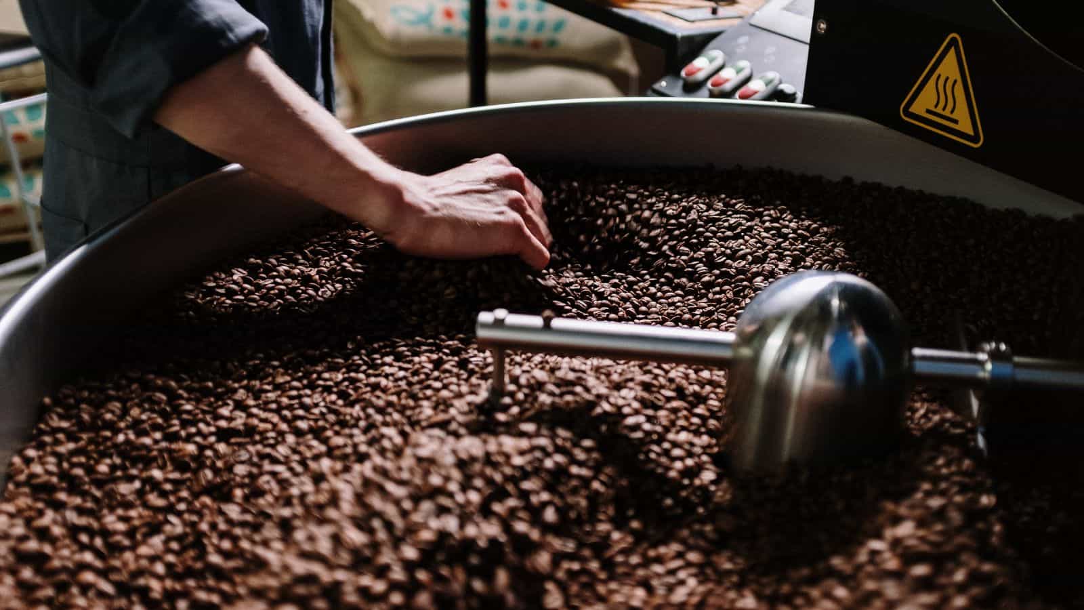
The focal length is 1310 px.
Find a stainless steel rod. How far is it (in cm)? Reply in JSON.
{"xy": [605, 339], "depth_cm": 97.3}
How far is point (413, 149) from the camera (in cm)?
129.8
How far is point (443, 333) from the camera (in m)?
1.141
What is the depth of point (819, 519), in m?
0.920
